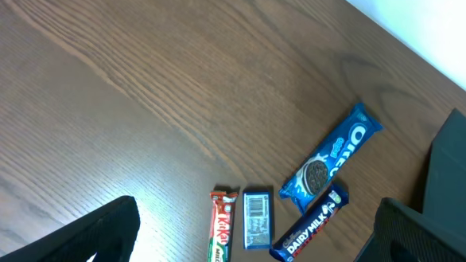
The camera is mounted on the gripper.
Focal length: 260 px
1. Shifting the gripper to the camera's right: is that moving closer to the small blue packet at (x=345, y=139)?
[A] yes [B] no
A
2. Which side border of the image, left or right, has less space between it and the small blue packet at (x=345, y=139)?
[A] left [B] right
B
